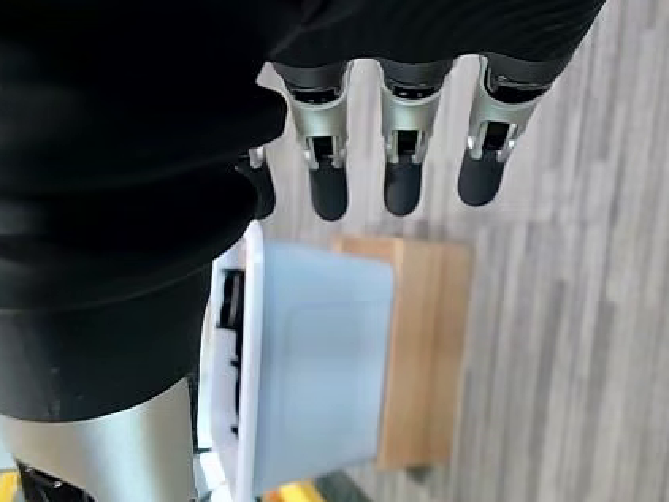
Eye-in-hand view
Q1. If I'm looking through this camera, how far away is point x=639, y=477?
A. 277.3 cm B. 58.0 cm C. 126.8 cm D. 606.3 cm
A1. B

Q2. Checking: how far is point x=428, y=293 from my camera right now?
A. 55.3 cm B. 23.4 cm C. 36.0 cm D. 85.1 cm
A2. D

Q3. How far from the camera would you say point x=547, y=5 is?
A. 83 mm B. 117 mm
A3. A

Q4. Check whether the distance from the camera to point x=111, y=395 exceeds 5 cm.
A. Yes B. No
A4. A

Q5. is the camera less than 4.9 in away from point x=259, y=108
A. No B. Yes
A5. B

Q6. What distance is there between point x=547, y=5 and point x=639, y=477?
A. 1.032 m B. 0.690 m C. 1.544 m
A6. B

